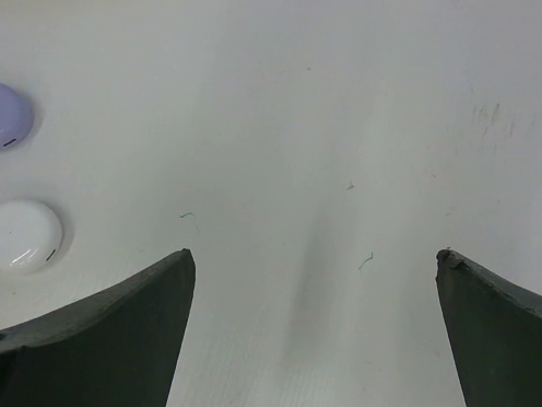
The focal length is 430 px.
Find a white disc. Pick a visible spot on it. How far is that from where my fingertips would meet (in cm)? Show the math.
Where the fingertips would meet: pixel (314, 258), depth ≈ 14.9 cm
White disc: pixel (20, 233), depth ≈ 26.7 cm
Ahead = object depth − fingertip depth = 26.7 − 14.9 = 11.8 cm
Right of the fingertips ≈ -18.8 cm
Down from the fingertips ≈ -0.2 cm
Total distance = √(ahead² + right² + down²) = √(11.8² + (-18.8)² + (-0.2)²) = 22.2 cm
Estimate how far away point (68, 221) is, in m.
0.29
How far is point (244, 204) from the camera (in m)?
0.32
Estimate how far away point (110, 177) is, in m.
0.30
